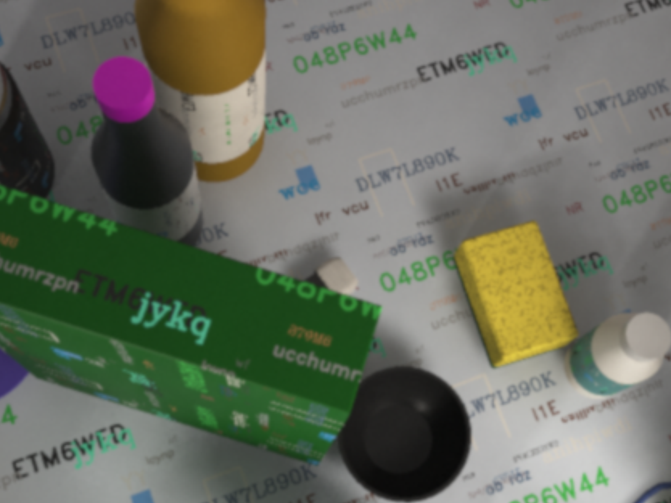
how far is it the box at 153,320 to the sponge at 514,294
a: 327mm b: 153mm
a: 327mm
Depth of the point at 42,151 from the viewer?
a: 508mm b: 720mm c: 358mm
b: 720mm
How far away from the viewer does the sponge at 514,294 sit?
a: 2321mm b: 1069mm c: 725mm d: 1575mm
c: 725mm
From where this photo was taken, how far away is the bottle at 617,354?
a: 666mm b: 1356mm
a: 666mm
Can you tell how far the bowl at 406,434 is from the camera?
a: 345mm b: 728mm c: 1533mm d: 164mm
b: 728mm
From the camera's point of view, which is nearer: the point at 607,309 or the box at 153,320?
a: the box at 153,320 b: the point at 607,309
a: the box at 153,320
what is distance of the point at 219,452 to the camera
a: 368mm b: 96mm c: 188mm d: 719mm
d: 719mm
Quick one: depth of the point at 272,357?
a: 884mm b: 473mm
b: 473mm
